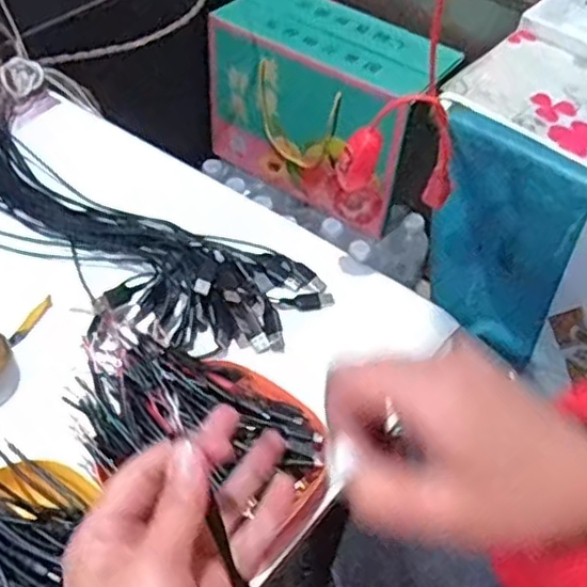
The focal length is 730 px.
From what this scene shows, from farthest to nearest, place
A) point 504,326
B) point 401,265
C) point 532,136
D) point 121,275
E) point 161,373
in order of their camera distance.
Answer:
point 401,265
point 504,326
point 532,136
point 121,275
point 161,373

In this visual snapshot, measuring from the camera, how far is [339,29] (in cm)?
103.5

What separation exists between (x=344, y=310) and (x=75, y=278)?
0.756 feet

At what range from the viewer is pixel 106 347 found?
1.681ft

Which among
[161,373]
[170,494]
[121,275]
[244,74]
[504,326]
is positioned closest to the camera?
[170,494]

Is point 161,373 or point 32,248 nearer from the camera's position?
point 161,373

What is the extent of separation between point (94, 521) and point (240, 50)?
2.743 feet

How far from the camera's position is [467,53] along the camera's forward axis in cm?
101.2

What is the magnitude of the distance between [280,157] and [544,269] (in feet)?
1.46

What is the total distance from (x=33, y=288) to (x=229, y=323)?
0.565ft

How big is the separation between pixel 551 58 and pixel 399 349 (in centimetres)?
48.5

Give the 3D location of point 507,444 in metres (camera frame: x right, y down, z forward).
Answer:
(0.082, 0.058, 0.275)

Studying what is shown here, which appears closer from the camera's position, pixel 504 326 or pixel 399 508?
pixel 399 508

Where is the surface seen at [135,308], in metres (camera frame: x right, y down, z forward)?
(-0.128, 0.013, 0.595)

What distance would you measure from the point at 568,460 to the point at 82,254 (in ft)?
1.58

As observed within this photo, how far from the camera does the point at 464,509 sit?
0.906ft

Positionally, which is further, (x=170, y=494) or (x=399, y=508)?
(x=170, y=494)

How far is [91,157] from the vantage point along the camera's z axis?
2.423 feet

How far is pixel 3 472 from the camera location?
0.47m

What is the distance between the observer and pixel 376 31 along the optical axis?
1.02m

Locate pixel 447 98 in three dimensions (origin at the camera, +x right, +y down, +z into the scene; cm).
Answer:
(17.0, -21.3, 80.8)

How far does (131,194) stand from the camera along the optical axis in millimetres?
705

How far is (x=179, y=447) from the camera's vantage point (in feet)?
1.05
